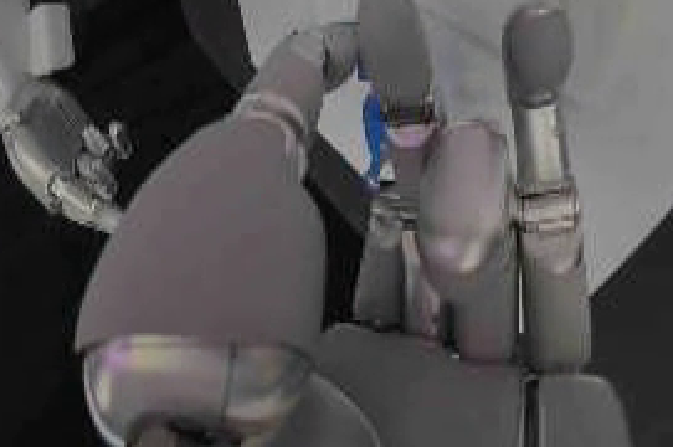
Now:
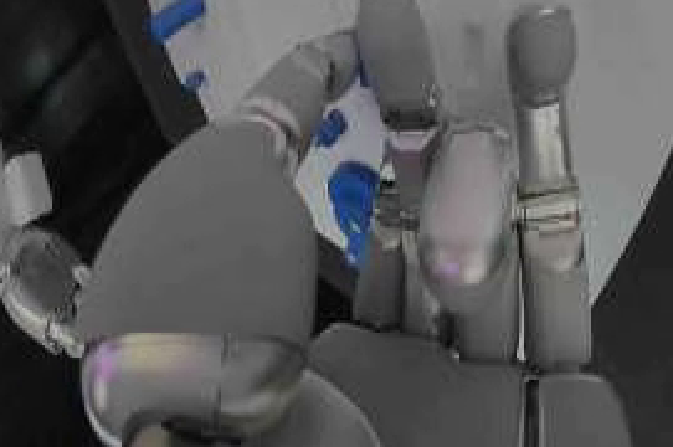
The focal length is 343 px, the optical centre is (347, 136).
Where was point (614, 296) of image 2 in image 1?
[620, 290]
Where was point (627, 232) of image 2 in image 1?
[650, 228]
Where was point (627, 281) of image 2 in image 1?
[635, 279]
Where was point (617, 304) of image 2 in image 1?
[620, 298]
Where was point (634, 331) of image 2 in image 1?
[629, 330]
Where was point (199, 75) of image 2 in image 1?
out of view
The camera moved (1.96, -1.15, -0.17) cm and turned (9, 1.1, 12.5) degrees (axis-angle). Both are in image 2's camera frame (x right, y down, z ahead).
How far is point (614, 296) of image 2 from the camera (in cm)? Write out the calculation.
Match in image 1: (620, 290)
Lens distortion: too large to triangulate
Estimated depth ≈ 13.9 cm
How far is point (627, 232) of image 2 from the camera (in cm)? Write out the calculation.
Match in image 1: (650, 228)
Lens distortion: too large to triangulate
Estimated depth ≈ 11.4 cm
